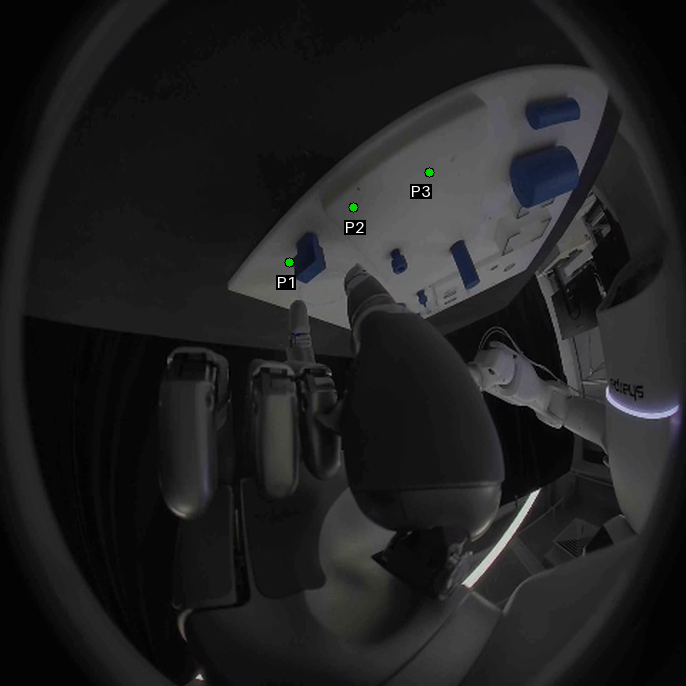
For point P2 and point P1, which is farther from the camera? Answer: point P1
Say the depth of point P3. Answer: 9.0 cm
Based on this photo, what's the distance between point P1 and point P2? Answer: 7.2 cm
